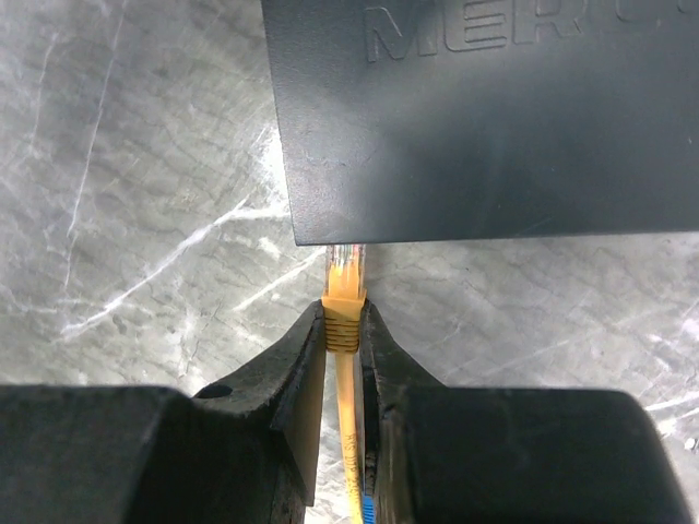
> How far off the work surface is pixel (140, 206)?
Around 0.000 m.
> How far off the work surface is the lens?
Around 0.134 m.
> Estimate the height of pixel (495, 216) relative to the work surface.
Around 0.026 m.
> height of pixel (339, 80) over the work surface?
Around 0.027 m.
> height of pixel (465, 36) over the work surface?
Around 0.027 m.
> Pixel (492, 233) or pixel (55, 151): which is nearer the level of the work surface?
Pixel (55, 151).
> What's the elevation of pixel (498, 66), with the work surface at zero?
Around 0.027 m.
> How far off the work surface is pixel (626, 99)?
Around 0.027 m.
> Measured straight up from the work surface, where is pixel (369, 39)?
Around 0.027 m.
